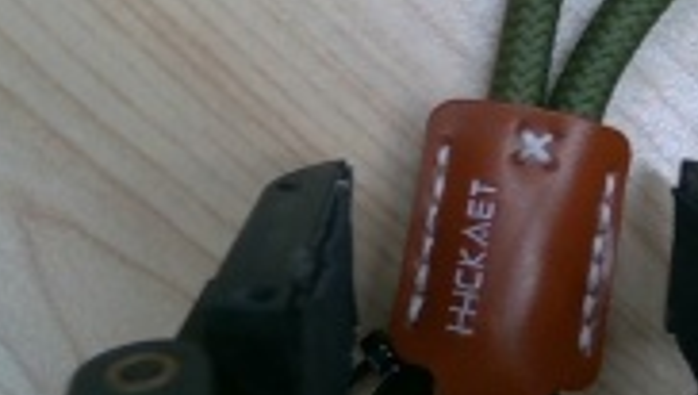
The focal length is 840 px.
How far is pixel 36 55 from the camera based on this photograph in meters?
0.116

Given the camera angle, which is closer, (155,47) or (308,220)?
(308,220)

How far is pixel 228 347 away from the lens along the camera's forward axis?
0.070 meters

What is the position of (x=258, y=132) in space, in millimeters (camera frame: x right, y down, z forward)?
(-12, -9, 113)

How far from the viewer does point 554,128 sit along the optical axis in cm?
9.6

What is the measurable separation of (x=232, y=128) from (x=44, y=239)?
2.9cm

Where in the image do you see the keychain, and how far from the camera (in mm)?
(508,270), 95 mm

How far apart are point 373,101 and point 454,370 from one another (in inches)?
1.47

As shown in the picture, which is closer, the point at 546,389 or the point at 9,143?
the point at 546,389

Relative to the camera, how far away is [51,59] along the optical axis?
0.116 meters

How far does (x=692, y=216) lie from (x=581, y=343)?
0.023 metres

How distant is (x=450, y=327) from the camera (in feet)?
0.316

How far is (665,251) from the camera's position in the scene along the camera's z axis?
0.354ft

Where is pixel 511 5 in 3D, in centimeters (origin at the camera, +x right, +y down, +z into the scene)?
(2.1, -2.4, 10.3)

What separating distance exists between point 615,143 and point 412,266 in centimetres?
2.8

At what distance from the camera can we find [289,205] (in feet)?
0.275

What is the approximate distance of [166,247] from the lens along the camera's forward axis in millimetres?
114
